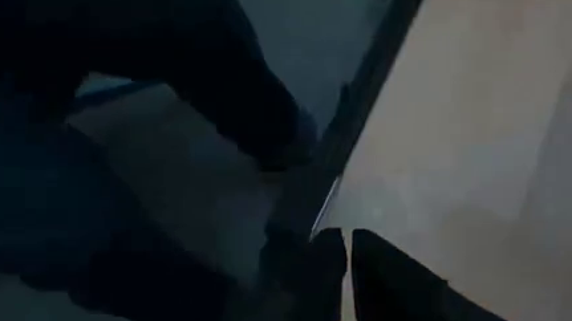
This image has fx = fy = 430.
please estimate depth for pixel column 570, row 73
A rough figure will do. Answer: roughly 12 in
